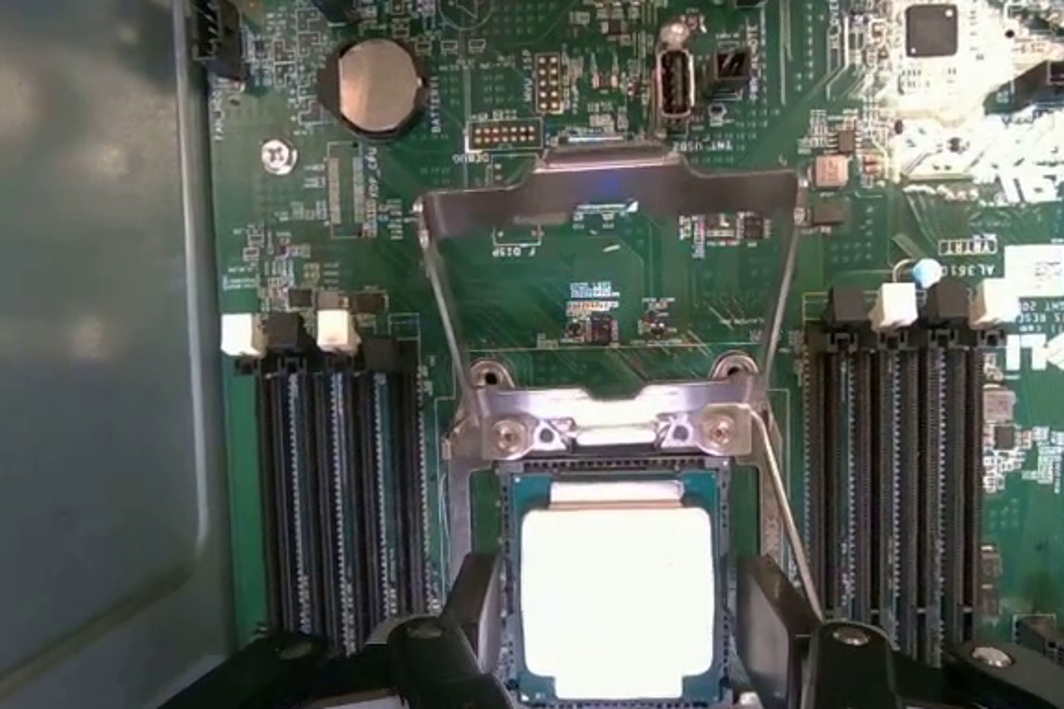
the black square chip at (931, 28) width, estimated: 1.1 cm
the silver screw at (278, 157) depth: 16.5 cm
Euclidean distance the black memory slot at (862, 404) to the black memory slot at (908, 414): 1.0 cm
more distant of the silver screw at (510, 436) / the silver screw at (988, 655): the silver screw at (510, 436)
